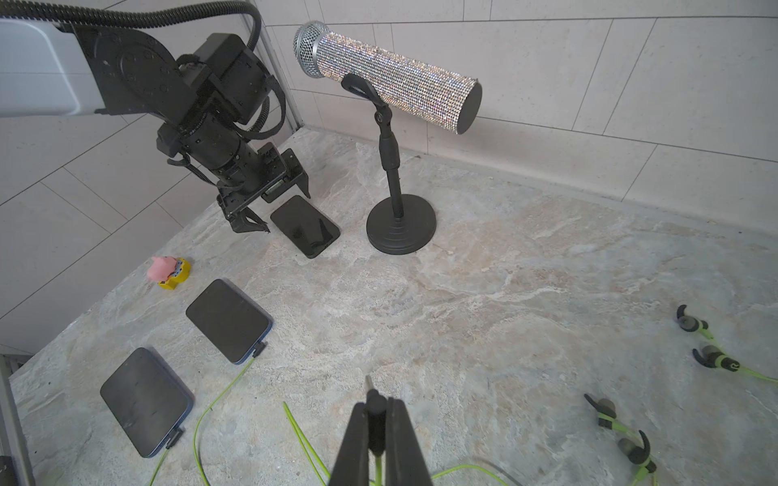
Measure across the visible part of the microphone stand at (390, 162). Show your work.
Physical size ~ 20.8 cm
Edge pixels: (379, 96), (406, 254)
Size in pixels = sqrt((406 - 379)**2 + (254 - 96)**2) = 160 px
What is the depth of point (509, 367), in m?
0.308
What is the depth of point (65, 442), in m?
0.364
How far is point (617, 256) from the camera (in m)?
0.356
